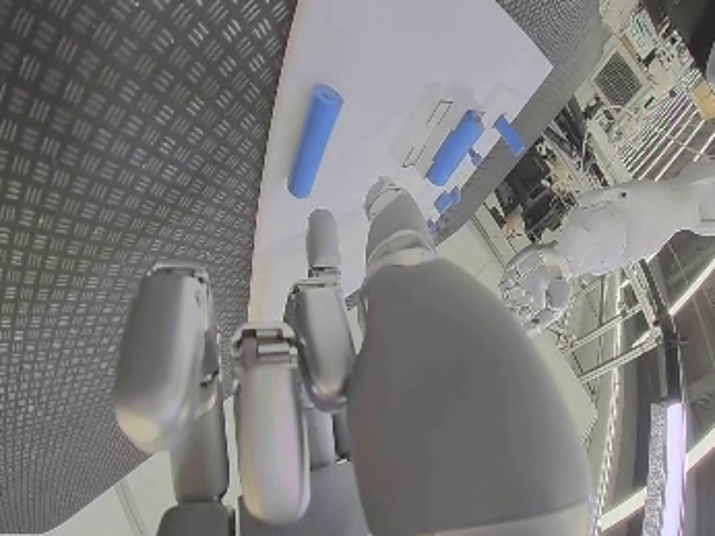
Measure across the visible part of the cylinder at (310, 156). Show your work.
Actual size ≈ 5.7 cm
Edges: (299, 198), (329, 88)
Size in the image = √((329 - 299)² + (198 - 88)²) = 114 px
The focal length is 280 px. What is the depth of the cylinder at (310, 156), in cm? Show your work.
Distance from the camera = focal length × actual size / size in the image = 280 × 5.7 / 114 = 14.0 cm
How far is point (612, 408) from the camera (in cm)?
160.1
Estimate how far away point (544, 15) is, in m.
0.191
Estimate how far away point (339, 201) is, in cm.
22.8
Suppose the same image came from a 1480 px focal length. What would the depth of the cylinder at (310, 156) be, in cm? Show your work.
Distance from the camera = focal length × actual size / size in the image = 1480 × 5.7 / 114 = 74.0 cm
